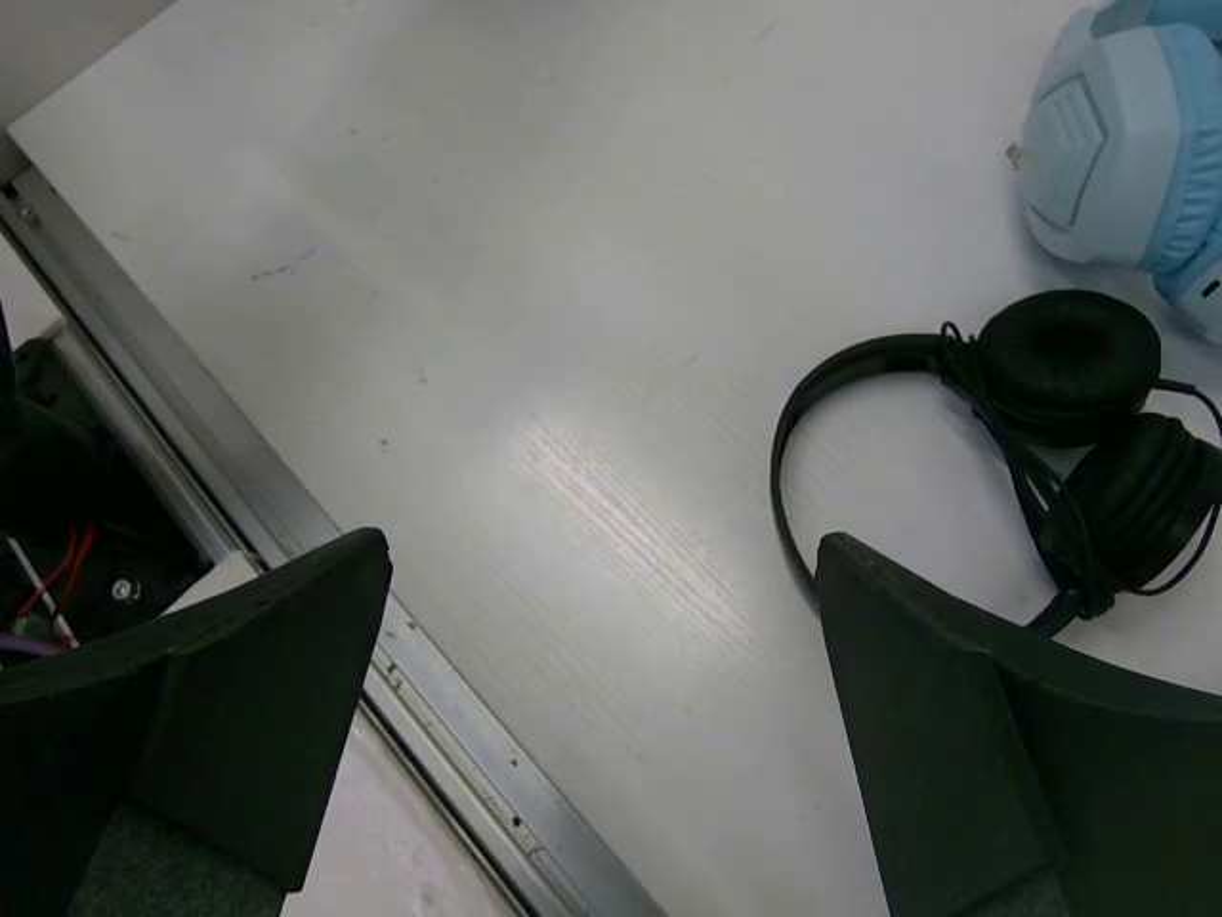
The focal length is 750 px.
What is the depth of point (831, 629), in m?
0.140
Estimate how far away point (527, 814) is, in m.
0.314
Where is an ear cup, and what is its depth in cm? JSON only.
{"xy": [1072, 358], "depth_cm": 30.3}
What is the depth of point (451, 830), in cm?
31.5
